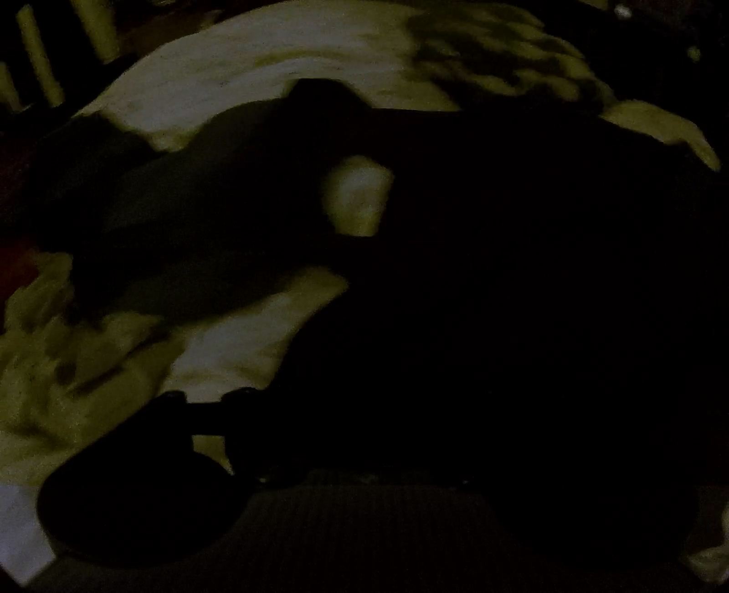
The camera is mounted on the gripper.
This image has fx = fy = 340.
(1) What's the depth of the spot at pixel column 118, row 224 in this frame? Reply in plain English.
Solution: Measured from the camera, the spot at pixel column 118, row 224 is 26.9 centimetres away.
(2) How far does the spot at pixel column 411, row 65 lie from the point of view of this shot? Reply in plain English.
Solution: The distance between the lens and the spot at pixel column 411, row 65 is 41.2 centimetres.
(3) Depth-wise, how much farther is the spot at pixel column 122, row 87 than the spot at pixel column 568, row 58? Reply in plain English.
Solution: The depth of the spot at pixel column 122, row 87 exceeds that of the spot at pixel column 568, row 58 by 29.4 centimetres.
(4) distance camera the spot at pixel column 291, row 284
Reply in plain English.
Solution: Measured from the camera, the spot at pixel column 291, row 284 is 28.5 centimetres away.
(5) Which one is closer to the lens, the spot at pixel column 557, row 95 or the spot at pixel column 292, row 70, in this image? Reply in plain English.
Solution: Of the spot at pixel column 557, row 95 and the spot at pixel column 292, row 70, nearest the camera position is the spot at pixel column 557, row 95.
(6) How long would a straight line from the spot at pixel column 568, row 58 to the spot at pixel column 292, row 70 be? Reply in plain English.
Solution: A string stretched from the spot at pixel column 568, row 58 to the spot at pixel column 292, row 70 would measure 43.0 centimetres.
